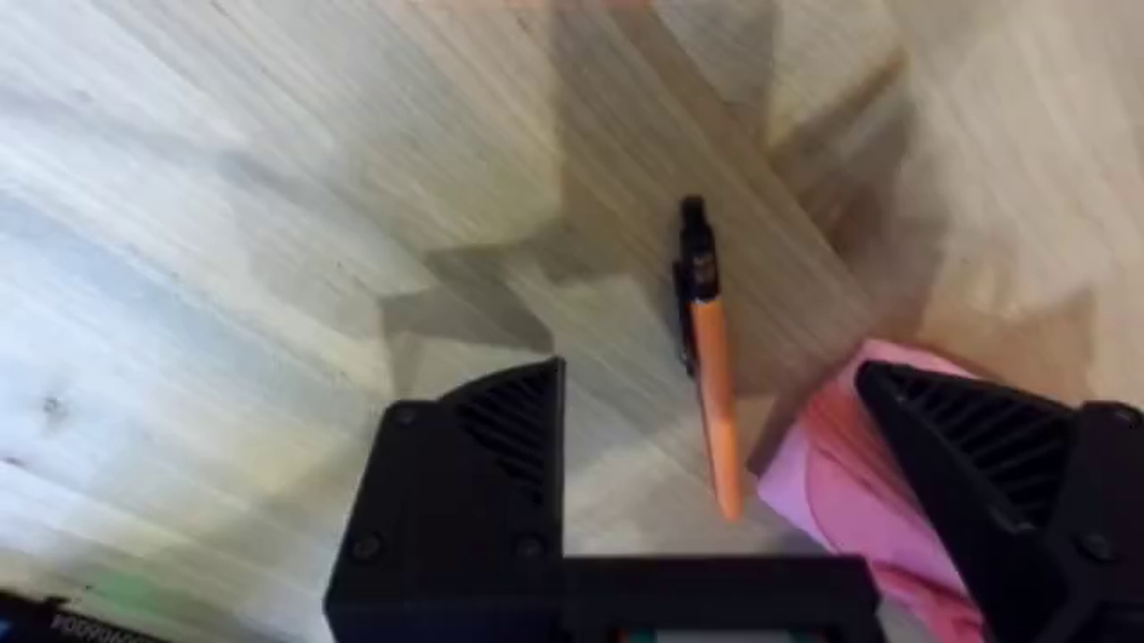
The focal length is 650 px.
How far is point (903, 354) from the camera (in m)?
0.229
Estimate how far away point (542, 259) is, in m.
0.194
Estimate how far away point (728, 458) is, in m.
0.245
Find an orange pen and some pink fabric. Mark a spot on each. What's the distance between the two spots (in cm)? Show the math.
Orange pen: pixel (698, 267), depth ≈ 19.3 cm
Pink fabric: pixel (832, 483), depth ≈ 21.1 cm
Difference in the image plane ≈ 8.3 cm
Depth difference = 21.1 - 19.3 = 1.8 cm
Straight-line distance = √(difference in the image plane² + depth difference²) = √(8.3² + 1.8²) = 8.5 cm
